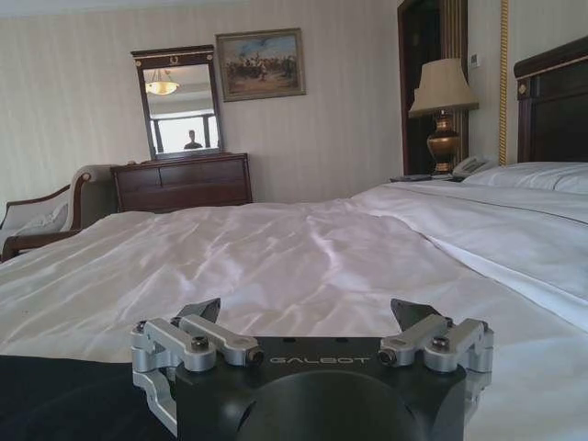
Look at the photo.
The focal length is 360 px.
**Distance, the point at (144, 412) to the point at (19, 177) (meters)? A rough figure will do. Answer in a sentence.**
My estimate is 4.0 m.

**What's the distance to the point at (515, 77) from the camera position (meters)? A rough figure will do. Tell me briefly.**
Estimated at 1.9 m.

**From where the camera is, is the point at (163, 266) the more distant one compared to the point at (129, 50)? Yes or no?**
no

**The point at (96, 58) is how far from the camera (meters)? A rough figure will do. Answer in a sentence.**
I'd estimate 3.3 m.

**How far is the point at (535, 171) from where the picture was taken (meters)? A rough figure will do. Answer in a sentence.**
That's 1.4 m.

